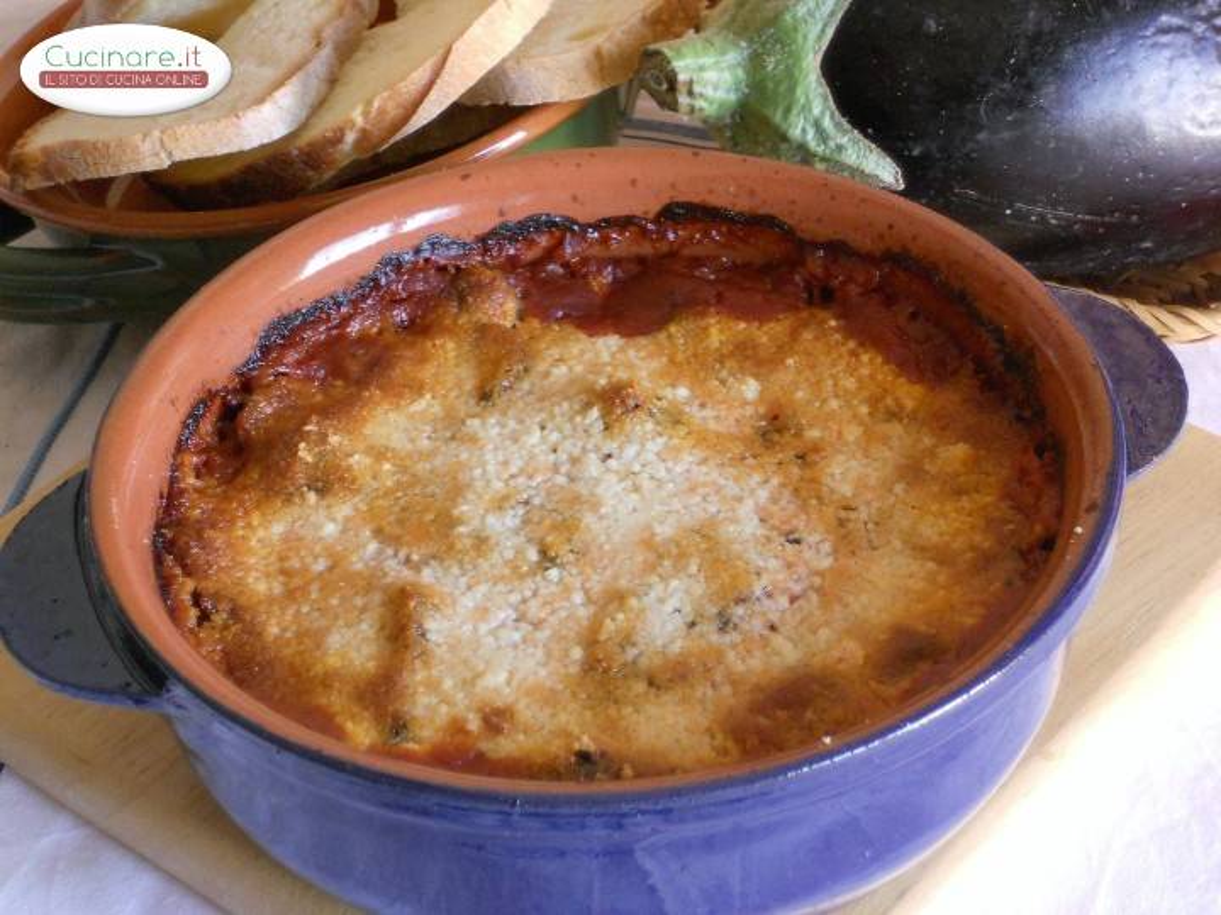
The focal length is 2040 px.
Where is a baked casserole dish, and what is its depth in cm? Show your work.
Position in the image: (609, 497)
Endpoints: (161, 537), (1057, 463)
Span in pixels = √((1057 - 161)² + (537 - 463)²) = 899 px
Actual span ≈ 18.5 cm
Depth = focal length · actual span / span in pixels = 2040 · 18.5 / 899 = 42.0 cm
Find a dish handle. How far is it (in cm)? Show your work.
Position in the image: (1133, 375)
Endpoints: (1081, 290), (1169, 449)
Span in pixels = √((1169 - 1081)² + (449 - 290)²) = 182 px
Actual span ≈ 3.8 cm
Depth = focal length · actual span / span in pixels = 2040 · 3.8 / 182 = 42.6 cm
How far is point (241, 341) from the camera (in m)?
0.441
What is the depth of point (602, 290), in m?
0.473
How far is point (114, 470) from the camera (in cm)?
39.9
